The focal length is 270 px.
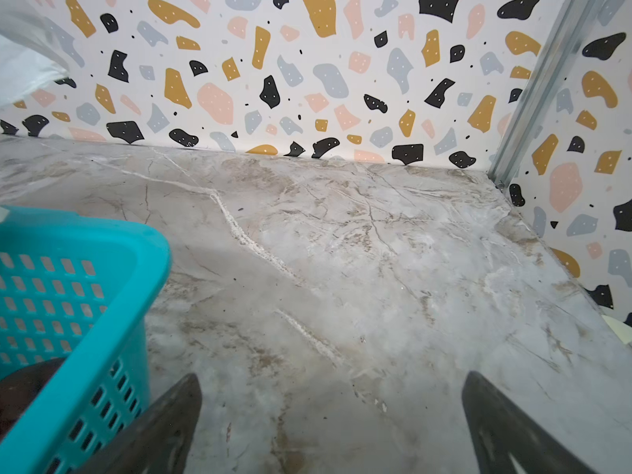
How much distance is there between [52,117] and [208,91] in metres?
0.282

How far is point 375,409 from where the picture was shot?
17.5 cm

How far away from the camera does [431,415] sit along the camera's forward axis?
0.172 m

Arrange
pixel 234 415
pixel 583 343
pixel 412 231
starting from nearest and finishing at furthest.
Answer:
pixel 234 415 → pixel 583 343 → pixel 412 231

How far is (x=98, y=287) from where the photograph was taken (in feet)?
0.484

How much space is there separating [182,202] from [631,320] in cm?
52.2

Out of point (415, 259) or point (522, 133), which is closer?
point (415, 259)

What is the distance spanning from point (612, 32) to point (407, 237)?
13.40 inches

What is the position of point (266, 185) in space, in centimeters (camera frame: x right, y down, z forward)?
(-6.8, -6.7, 37.6)

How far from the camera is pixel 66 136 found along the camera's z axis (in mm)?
498

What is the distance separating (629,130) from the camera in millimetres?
274

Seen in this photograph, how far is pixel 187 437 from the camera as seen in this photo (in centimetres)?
8.8

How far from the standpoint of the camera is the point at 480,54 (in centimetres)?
37.1

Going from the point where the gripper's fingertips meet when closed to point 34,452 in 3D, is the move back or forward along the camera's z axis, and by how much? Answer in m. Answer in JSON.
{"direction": "back", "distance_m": 0.022}

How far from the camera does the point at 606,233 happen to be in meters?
0.293

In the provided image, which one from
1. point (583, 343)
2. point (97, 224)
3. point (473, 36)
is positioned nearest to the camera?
point (97, 224)

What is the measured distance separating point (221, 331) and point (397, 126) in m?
0.396

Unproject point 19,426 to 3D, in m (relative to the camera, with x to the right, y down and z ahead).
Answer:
(-0.078, 0.047, 0.076)

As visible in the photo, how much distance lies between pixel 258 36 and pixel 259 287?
345mm

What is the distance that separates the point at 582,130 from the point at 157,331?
1.730 ft

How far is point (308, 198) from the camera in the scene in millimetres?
355

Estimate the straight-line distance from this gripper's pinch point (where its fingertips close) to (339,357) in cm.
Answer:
11.1

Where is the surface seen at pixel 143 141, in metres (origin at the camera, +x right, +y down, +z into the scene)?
(-0.308, -0.160, 0.496)

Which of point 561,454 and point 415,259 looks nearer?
point 561,454

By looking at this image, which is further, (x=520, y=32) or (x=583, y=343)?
(x=520, y=32)

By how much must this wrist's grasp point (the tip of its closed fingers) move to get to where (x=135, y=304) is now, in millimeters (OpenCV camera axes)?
(-73, -26, 10)

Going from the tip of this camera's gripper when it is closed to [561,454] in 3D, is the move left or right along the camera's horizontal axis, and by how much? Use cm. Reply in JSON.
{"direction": "right", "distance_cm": 5.1}
